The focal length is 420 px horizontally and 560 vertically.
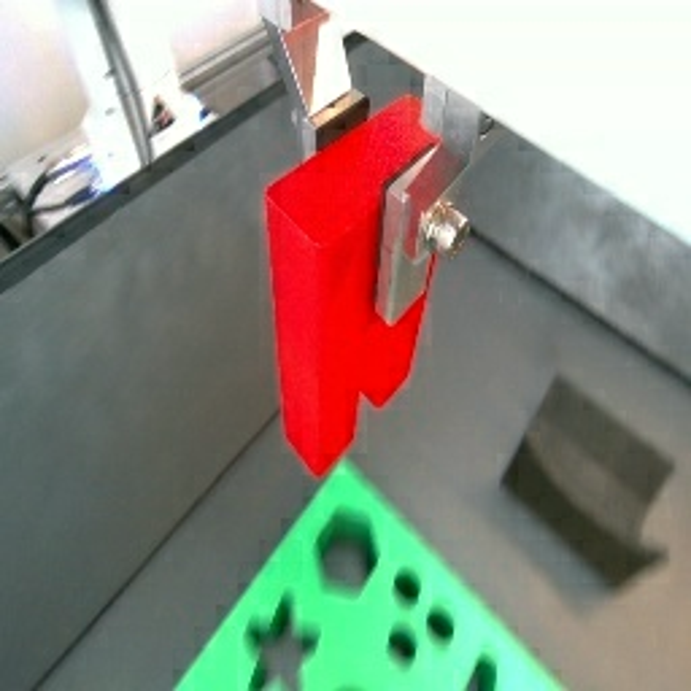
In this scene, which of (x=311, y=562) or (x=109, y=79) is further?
(x=109, y=79)

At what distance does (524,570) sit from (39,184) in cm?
70.1

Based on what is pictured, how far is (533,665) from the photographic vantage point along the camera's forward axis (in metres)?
0.306

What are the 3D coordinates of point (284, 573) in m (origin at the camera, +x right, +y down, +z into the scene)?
(-0.042, 0.135, 0.337)

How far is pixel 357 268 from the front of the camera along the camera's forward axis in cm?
12.8

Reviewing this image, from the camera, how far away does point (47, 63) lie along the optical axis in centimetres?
74.2

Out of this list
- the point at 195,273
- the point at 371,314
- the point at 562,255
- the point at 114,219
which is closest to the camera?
the point at 371,314

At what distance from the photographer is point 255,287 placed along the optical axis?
0.442 m

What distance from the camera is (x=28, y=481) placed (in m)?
0.334

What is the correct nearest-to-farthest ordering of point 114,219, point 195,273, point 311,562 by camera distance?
point 311,562
point 114,219
point 195,273

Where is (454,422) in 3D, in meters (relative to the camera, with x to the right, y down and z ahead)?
(0.127, 0.060, 0.458)

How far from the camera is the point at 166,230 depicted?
1.288 ft

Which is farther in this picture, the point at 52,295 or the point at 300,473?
the point at 300,473

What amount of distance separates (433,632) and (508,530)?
0.375ft

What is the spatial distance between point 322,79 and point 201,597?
357mm

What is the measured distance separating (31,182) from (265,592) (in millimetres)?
616

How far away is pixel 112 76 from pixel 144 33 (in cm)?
5.4

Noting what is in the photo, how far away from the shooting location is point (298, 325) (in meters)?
0.140

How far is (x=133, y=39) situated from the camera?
1.563 feet

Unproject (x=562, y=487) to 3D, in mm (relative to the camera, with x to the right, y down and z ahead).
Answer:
(194, 90, 362)

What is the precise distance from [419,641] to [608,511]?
0.223 metres

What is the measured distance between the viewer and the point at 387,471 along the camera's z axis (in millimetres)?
432

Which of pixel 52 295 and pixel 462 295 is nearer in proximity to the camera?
pixel 52 295
